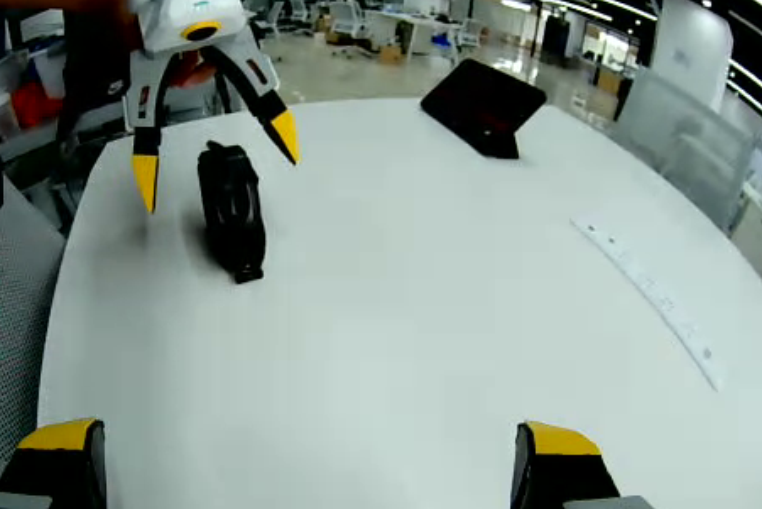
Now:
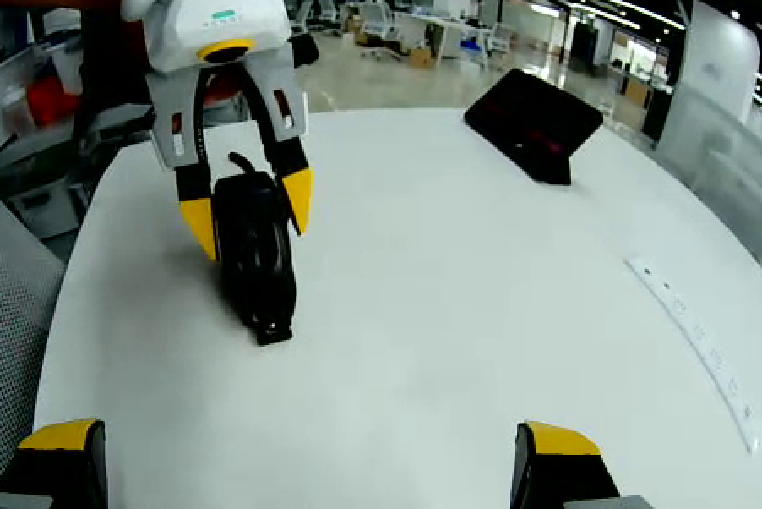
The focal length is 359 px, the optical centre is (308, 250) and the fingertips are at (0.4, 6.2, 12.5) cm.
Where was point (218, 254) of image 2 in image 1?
[203, 213]
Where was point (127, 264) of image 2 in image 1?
[122, 236]
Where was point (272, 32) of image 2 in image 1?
[238, 17]
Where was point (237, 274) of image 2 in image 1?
[218, 227]
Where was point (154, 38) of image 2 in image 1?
[149, 24]
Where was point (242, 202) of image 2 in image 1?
[220, 165]
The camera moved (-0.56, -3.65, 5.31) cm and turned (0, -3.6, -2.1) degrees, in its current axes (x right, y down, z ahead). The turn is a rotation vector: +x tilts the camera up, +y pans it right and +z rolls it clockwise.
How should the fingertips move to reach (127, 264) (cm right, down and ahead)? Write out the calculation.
Same point in image 1: (122, 236)
Lens distortion: too large to triangulate
Depth: about 29.5 cm
Right of the camera: about -16.4 cm
Down from the camera: about 1.3 cm
Offset = (right, down, depth) - fingertips = (-16.4, 1.3, 29.5) - (0.4, 6.2, 12.5) = (-16.8, -4.9, 17.0) cm
Would the fingertips close on that exact spot? no
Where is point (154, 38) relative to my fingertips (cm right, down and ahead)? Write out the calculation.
Same point in image 1: (149, 24)
Lens distortion: too large to triangulate
Depth: about 13.8 cm
Right of the camera: about -7.4 cm
Down from the camera: about -10.2 cm
Offset = (right, down, depth) - fingertips = (-7.4, -10.2, 13.8) - (0.4, 6.2, 12.5) = (-7.8, -16.4, 1.3) cm
Would the fingertips close on that exact spot? no
